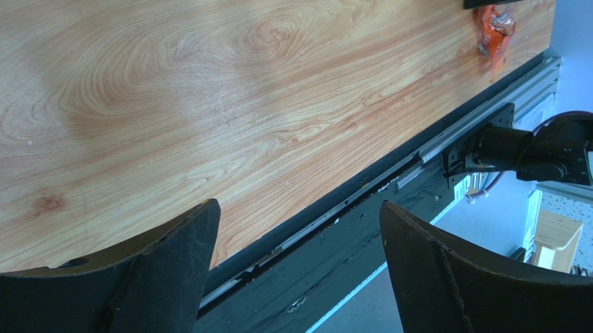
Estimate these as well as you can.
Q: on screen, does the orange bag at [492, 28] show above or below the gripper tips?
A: above
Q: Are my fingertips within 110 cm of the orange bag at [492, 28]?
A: yes
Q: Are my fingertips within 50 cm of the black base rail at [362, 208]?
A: yes
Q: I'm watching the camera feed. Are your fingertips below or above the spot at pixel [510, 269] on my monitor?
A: above
